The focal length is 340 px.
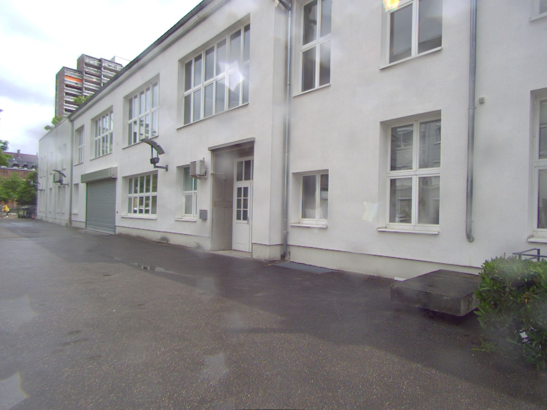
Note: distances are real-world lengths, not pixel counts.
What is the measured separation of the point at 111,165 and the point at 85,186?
5.97 metres

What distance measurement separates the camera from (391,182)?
8.04 metres

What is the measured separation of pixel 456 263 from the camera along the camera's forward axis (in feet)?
21.3

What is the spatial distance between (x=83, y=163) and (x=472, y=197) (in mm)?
25300

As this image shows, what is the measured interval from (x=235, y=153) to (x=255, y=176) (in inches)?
78.7

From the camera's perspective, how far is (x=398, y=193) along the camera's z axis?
8792mm

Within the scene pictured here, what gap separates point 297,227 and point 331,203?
135 centimetres

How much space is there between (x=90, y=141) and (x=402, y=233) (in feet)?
76.0

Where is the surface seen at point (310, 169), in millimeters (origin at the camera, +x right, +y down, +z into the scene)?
(1015, -940, 9261)

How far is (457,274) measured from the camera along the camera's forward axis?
6218mm

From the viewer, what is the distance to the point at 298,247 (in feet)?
31.2

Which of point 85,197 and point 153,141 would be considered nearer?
point 153,141

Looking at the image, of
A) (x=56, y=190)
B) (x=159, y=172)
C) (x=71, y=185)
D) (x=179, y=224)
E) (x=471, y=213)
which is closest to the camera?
(x=471, y=213)

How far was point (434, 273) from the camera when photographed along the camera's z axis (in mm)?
6373

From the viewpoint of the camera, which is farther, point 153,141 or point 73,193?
point 73,193

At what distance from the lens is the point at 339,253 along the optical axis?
8488 mm

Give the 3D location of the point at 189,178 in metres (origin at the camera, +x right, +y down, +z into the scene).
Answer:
(-3.60, -1.09, 14.39)

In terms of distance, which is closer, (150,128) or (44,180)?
(150,128)

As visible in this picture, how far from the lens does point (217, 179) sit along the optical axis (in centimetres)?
1203

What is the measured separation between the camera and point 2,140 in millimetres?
47075

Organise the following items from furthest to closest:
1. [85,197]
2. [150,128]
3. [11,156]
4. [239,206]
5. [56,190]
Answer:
[11,156] > [56,190] > [85,197] > [150,128] > [239,206]

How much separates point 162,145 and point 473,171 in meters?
12.2

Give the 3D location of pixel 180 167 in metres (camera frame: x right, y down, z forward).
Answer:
(-3.89, -1.50, 14.12)
